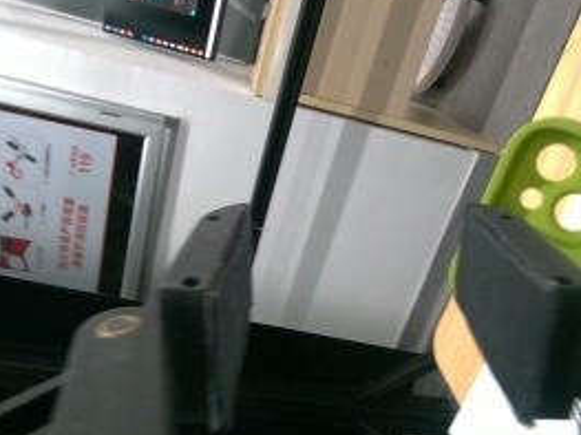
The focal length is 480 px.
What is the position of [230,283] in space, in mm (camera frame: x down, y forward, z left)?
(11, 83, 10)

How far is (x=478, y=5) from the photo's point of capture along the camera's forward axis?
164.3 cm

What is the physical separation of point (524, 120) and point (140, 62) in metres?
1.02

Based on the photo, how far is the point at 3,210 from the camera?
1266 millimetres

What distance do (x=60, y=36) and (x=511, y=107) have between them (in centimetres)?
124.3

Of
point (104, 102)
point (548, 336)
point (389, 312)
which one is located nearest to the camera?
point (548, 336)

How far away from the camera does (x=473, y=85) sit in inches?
62.00

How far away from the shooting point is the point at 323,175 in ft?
4.36

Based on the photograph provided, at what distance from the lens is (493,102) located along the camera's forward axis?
143.9 cm

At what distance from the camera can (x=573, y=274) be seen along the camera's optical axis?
0.230 ft

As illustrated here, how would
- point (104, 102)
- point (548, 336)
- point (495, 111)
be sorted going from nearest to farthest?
point (548, 336), point (104, 102), point (495, 111)

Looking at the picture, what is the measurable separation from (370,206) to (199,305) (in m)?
1.33

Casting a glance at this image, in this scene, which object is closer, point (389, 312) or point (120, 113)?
point (120, 113)

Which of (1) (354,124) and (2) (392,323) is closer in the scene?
(1) (354,124)

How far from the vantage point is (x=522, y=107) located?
1.30 meters

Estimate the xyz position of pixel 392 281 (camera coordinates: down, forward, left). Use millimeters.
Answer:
(201, 1494, -320)

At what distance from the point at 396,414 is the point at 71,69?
1202 millimetres

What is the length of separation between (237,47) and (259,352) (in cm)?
120.9

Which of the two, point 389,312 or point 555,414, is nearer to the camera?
point 555,414

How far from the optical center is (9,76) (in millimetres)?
1143

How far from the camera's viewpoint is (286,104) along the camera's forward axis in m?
0.94

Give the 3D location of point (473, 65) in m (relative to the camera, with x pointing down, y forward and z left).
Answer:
(-0.520, 1.600, -0.626)

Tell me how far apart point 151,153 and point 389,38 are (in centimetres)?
68.1
